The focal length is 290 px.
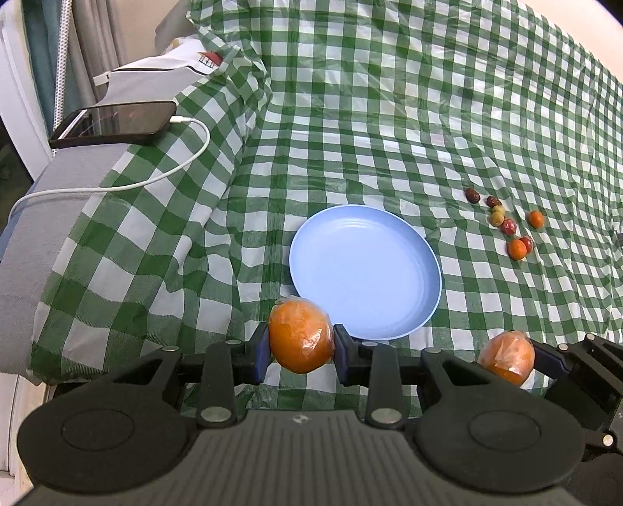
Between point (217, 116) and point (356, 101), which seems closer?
point (217, 116)

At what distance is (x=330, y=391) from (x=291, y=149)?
16.18 inches

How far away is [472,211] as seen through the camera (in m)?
0.46

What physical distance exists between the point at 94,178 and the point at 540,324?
0.62 m

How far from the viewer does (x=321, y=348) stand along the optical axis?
0.410ft

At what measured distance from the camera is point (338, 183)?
46.0 centimetres

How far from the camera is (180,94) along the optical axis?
322 millimetres

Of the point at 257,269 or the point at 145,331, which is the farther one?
the point at 257,269

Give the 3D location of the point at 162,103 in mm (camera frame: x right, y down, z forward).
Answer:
(-170, -188, 284)

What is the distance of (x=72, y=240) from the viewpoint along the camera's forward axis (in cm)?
18.0

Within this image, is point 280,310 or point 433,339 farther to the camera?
point 433,339

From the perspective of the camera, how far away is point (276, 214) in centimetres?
41.1

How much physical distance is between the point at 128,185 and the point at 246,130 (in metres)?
0.32

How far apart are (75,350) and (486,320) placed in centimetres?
46.0

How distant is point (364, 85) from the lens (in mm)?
541

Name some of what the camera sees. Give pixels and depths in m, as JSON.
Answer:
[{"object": "green-and-white checked cloth", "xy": [389, 117], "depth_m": 0.565}, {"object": "black phone", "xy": [117, 123], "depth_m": 0.254}, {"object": "round light-blue plate", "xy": [366, 273], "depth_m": 0.370}]

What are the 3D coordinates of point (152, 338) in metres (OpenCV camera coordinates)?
(-0.113, 0.060, 0.191)

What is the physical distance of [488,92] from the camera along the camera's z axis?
51.9 cm
